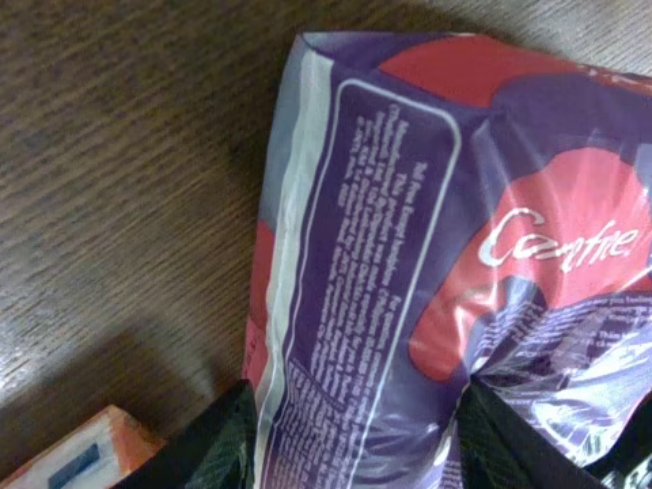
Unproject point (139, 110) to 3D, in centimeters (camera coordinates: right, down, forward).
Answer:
(-3.3, -2.4, 8.2)

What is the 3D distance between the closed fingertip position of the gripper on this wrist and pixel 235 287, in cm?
4.0

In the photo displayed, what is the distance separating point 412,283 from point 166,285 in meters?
0.061

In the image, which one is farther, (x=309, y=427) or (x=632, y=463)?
(x=632, y=463)

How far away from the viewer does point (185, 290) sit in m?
0.105

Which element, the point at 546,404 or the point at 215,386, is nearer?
the point at 546,404

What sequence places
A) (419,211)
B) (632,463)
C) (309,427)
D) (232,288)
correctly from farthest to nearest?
1. (632,463)
2. (232,288)
3. (309,427)
4. (419,211)

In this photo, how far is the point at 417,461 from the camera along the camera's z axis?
8.5 centimetres

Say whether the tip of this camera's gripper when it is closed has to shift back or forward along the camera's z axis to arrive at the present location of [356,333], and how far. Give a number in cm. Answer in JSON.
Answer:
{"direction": "back", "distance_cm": 2.2}

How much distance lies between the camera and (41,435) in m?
0.107

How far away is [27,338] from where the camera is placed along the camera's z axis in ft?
0.310

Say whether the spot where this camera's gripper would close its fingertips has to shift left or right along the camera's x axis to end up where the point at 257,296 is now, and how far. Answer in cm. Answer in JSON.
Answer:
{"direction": "left", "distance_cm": 2.0}

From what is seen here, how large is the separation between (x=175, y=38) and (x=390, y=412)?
76mm

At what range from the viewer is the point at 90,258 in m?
0.092

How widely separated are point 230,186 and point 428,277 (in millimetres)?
51

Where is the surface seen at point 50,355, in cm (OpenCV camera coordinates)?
(-5.9, 2.4, 9.8)

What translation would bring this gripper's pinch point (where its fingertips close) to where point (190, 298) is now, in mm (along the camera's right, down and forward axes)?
(-38, -21, 12)

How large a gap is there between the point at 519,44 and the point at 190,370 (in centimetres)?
12.1

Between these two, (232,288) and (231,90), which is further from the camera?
(232,288)

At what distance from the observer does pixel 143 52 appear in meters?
0.078

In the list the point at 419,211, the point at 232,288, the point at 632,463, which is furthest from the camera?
the point at 632,463

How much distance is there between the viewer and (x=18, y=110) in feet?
0.245

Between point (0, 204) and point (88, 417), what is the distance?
0.058 m

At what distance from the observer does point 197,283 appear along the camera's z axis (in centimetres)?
10.5

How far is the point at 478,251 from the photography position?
6.3 cm

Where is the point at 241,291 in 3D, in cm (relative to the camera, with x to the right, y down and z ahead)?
(-2.1, 1.2, 11.2)
